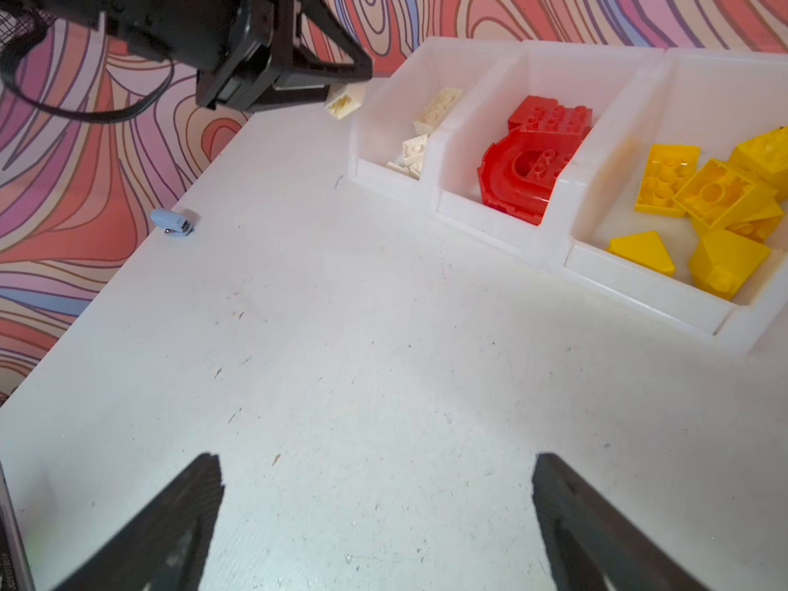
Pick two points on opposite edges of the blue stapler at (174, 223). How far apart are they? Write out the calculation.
Actual span ~ 6.5 cm
Endpoints: (150, 216), (193, 229)
Span in pixels = sqrt((193 - 150)**2 + (229 - 216)**2) = 45 px
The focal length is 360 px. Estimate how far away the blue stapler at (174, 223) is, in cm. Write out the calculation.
Depth = focal length * actual span / span in pixels = 360 * 6.5 / 45 = 52.0 cm
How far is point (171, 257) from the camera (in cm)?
54.3
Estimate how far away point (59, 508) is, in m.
0.377
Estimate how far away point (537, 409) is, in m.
0.260
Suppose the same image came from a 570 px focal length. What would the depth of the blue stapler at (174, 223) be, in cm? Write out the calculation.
Depth = focal length * actual span / span in pixels = 570 * 6.5 / 45 = 82.3 cm
